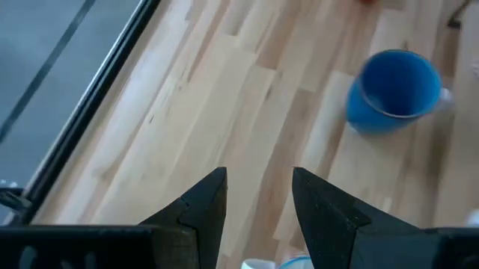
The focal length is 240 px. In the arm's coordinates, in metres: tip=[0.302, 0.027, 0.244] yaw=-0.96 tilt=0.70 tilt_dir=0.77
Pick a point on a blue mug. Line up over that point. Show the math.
Blue mug: pixel (393, 90)
Spot straight below the gripper: (273, 209)
Gap right in the image ≈ 0.168 m
Gap up in the image ≈ 0.148 m
Image right, in the arm's axes = (cos(yaw), sin(yaw)) = (cos(-0.96), sin(-0.96)) = (0.574, -0.819)
Image up, in the arm's axes = (-sin(yaw), cos(yaw)) = (0.819, 0.574)
Move = gap right * image right + gap up * image up = 0.168 * (0.574, -0.819) + 0.148 * (0.819, 0.574) = (0.218, -0.053) m
New position = tip + move = (0.302, 0.027) + (0.218, -0.053) = (0.520, -0.026) m
Length of the move = sqrt(0.218^2 + (-0.053)^2) = 0.224 m
Lined up before the move (within 0.02 m)? 0.224 >= 0.02, so no
